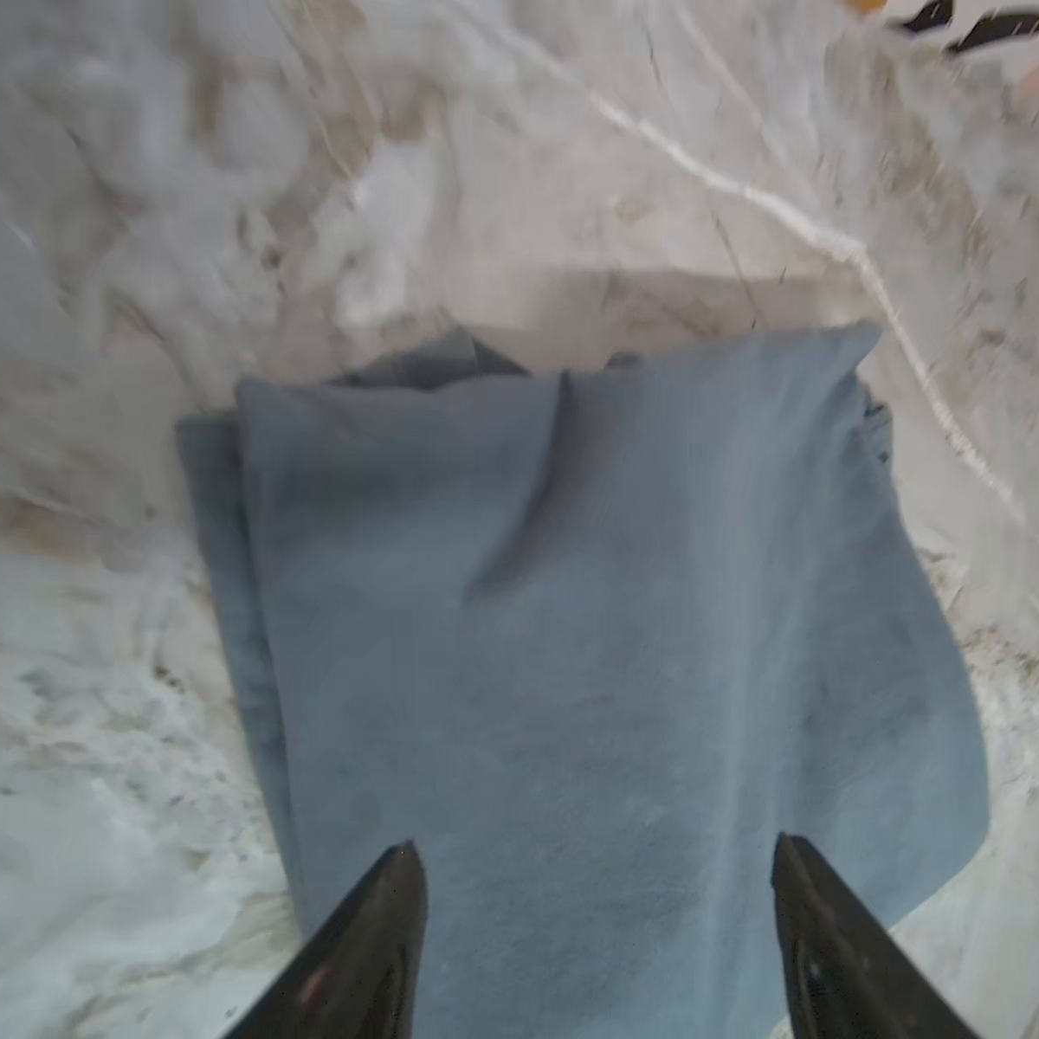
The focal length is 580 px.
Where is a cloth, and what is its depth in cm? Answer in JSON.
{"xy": [591, 651], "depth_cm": 16.6}
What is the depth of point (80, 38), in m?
0.14
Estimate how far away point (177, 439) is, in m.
0.15
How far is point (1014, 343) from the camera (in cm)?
34.7
